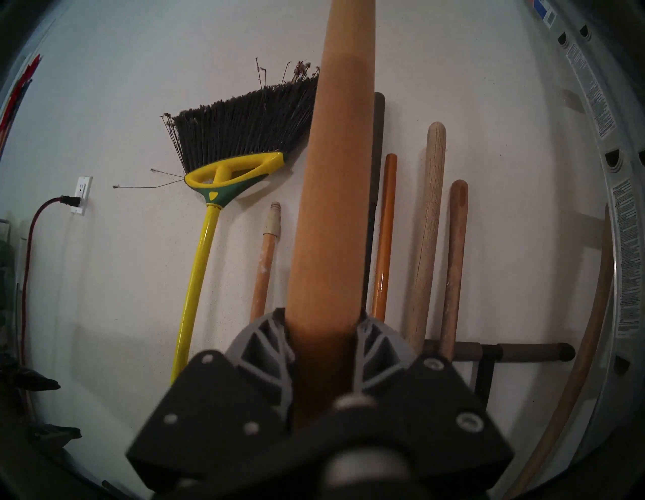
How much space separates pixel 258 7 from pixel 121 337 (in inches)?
37.06

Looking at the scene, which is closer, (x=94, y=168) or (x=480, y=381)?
(x=480, y=381)

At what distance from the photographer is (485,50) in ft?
1.545

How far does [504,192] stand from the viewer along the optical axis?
0.446 meters

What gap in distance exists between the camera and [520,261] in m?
0.431

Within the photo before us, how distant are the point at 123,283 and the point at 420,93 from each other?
810mm

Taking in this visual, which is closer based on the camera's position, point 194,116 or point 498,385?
point 498,385

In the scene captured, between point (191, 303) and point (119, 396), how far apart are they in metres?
0.434

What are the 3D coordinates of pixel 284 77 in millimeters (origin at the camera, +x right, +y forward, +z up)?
(-80, 528, 384)

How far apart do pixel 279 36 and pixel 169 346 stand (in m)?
0.784

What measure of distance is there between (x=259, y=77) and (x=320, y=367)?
2.102ft

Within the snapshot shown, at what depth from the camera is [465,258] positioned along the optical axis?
0.446 metres

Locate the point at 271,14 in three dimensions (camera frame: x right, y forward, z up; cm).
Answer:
(-12.6, 55.5, 61.3)

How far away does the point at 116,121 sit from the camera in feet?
1.941

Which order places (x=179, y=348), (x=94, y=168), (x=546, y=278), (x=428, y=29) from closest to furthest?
(x=179, y=348) < (x=546, y=278) < (x=428, y=29) < (x=94, y=168)

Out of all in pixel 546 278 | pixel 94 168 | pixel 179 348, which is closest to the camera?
pixel 179 348

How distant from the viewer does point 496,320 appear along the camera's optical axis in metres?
0.428

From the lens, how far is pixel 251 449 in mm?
47

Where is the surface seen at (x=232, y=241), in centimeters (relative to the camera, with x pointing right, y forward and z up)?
(-18.3, 51.2, 0.8)

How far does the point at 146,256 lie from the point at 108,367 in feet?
1.070

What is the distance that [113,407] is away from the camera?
1.716 ft

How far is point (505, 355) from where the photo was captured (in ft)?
1.257

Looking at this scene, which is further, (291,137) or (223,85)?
(223,85)
